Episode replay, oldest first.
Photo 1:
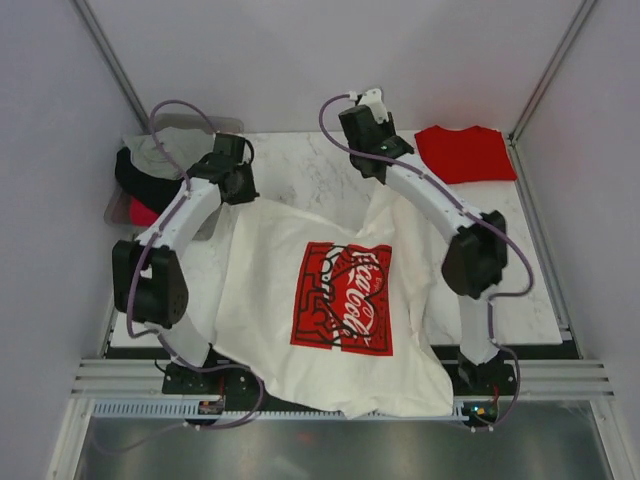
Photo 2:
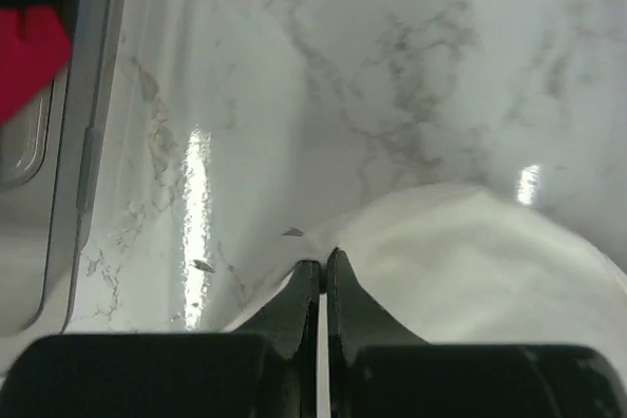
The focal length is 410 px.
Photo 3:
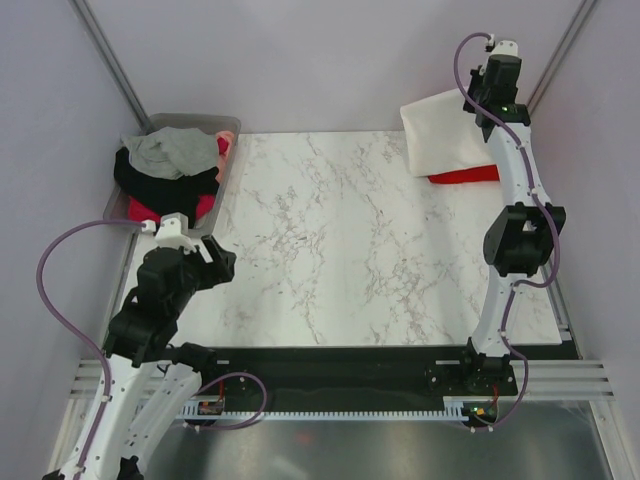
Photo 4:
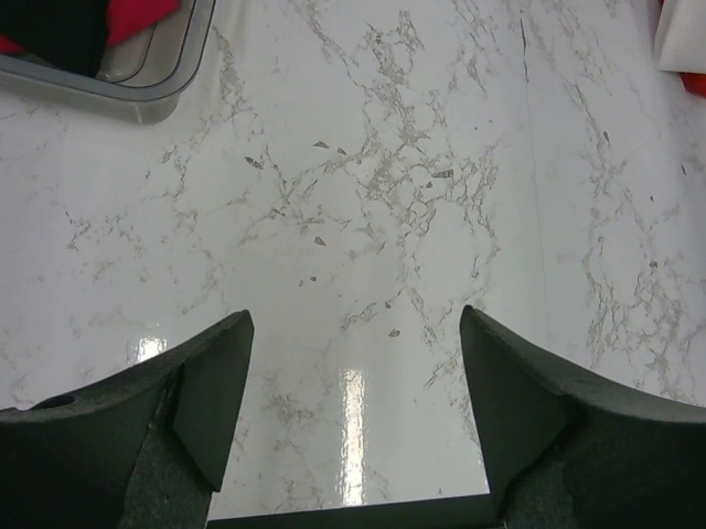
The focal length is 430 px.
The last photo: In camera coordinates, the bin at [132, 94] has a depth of 10.5 inches.
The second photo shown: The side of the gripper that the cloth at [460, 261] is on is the right.
